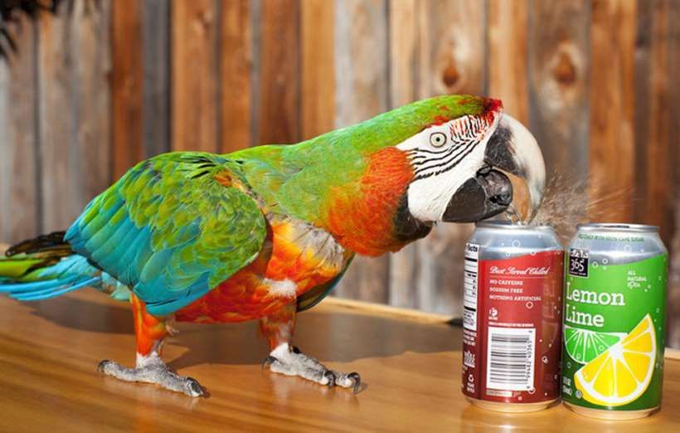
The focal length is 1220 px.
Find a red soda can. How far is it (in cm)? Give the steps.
Pixel: (512, 318)
Endpoints: (511, 411), (514, 225)
Span in the image = √((514 − 511)² + (411 − 225)²) = 186 px
Real span ≈ 12.1 cm
Distance = focal length × real span / span in the image = 1220 × 12.1 / 186 = 79.4 cm
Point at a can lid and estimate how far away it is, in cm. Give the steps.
Pixel: (618, 227)
Endpoints: (576, 226), (658, 228)
Span in the image = √((658 − 576)² + (228 − 226)²) = 82 px
Real span ≈ 5.2 cm
Distance = focal length × real span / span in the image = 1220 × 5.2 / 82 = 77.4 cm
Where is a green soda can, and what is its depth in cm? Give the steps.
Pixel: (614, 320)
Endpoints: (611, 418), (618, 224)
Span in the image = √((618 − 611)² + (418 − 224)²) = 194 px
Real span ≈ 12.4 cm
Distance = focal length × real span / span in the image = 1220 × 12.4 / 194 = 78.0 cm
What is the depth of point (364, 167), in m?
0.851
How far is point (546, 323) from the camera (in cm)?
80.0
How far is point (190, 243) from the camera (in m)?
0.858
